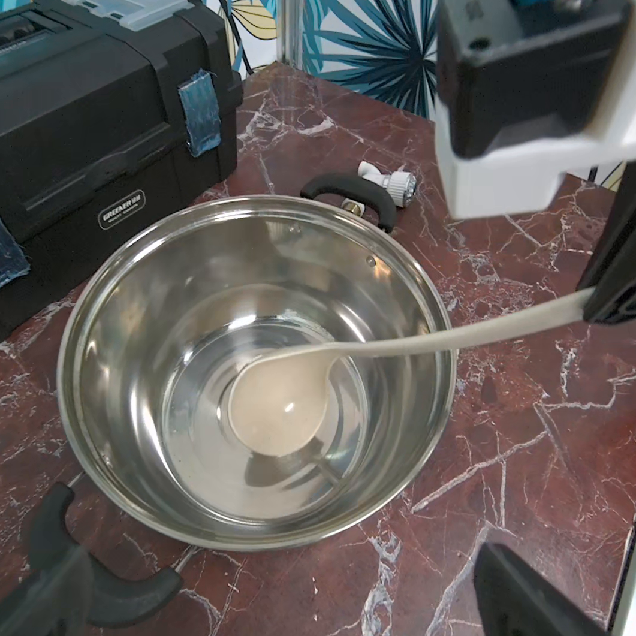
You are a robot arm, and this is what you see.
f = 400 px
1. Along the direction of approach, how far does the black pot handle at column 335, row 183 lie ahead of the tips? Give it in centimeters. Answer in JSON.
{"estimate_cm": 30.9}
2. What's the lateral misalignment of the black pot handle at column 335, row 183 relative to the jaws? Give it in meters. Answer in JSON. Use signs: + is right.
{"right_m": 0.048}
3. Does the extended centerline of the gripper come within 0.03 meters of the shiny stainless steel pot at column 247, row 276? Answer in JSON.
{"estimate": false}
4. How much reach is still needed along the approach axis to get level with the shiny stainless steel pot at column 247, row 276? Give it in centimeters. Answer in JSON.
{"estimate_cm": 29.9}
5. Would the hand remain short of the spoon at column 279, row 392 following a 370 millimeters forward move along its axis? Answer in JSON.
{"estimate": false}
